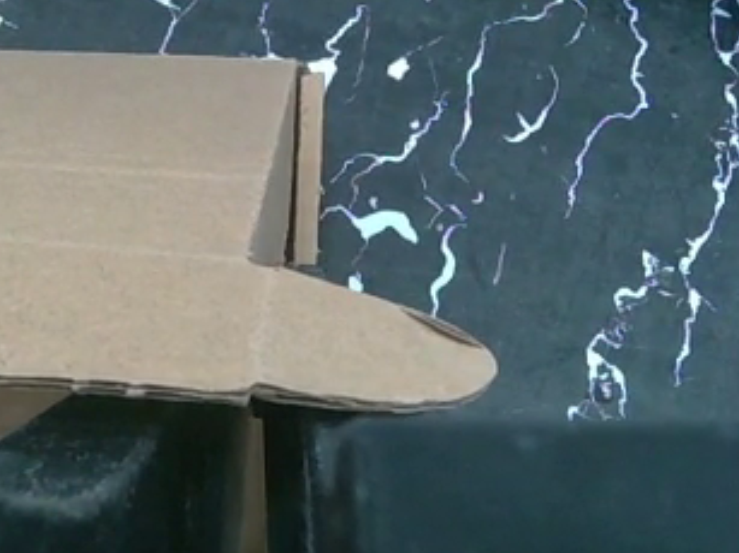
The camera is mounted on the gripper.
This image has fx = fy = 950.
### i need the depth for the point at (x=68, y=42)
(A) 26.0 centimeters (B) 45.7 centimeters (C) 80.4 centimeters
(A)

### closer to camera: the point at (x=612, y=371) or the point at (x=160, y=357)?
(A) the point at (x=160, y=357) (B) the point at (x=612, y=371)
(A)

### depth from camera for the point at (x=636, y=145)
(A) 3.1 centimeters (B) 25.5 centimeters (C) 12.7 centimeters (D) 6.3 centimeters
(B)

### Check whether the distance from the camera to the point at (x=193, y=44) is below 60 centimeters.
(A) Yes (B) No
(A)

### What's the range from the camera to the point at (x=388, y=116)?
(A) 49.9 centimeters (B) 190.3 centimeters (C) 97.4 centimeters (D) 25.5 centimeters
(D)

### Tell me the distance between the camera and the point at (x=530, y=181).
(A) 25.0 centimeters (B) 13.3 centimeters (C) 87.9 centimeters (D) 46.9 centimeters
(A)

### Based on this photo, what's the distance between the point at (x=160, y=357) and the point at (x=68, y=42)?
(A) 10.7 centimeters (B) 78.8 centimeters (C) 20.8 centimeters (D) 40.5 centimeters
(C)

